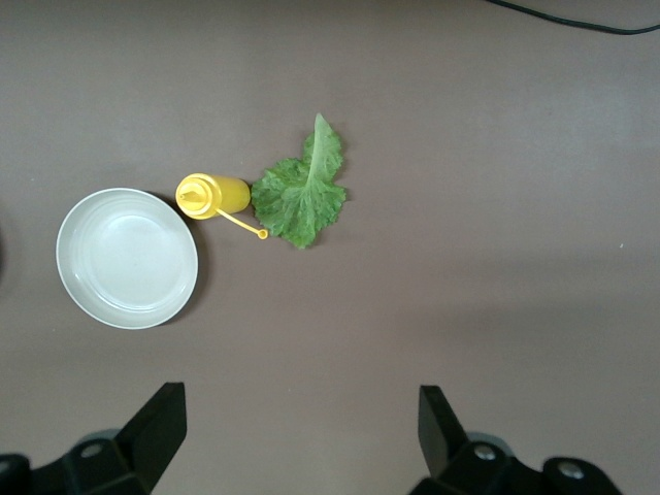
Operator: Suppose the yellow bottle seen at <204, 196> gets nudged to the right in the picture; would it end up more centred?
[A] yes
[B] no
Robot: [A] yes
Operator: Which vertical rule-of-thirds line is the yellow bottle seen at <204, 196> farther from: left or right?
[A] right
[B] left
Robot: [A] right
